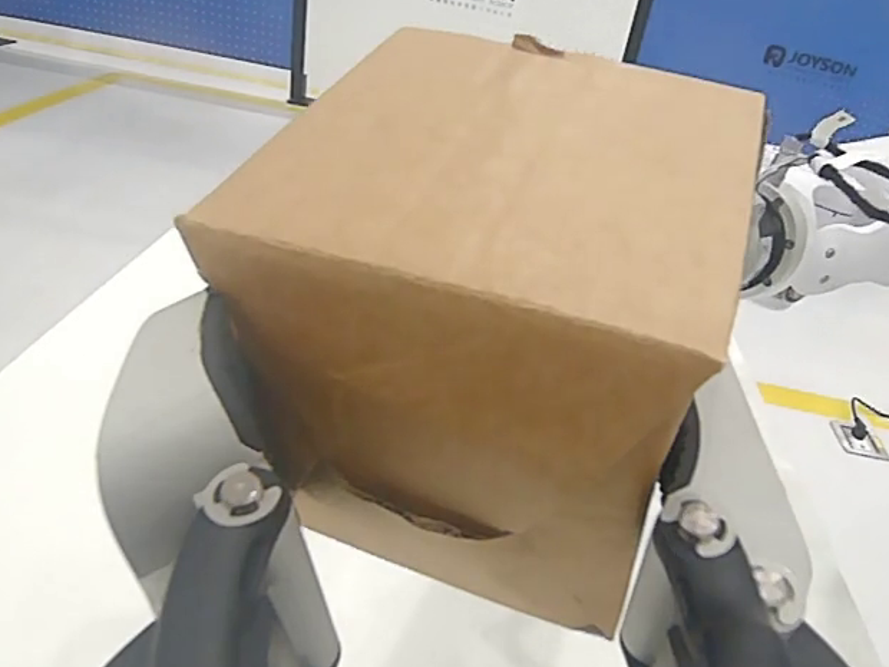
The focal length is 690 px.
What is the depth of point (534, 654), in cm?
37.0
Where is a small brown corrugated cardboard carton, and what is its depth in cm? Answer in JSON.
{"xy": [479, 271], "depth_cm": 8.8}
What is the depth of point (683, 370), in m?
0.084
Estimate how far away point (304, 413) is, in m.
0.115
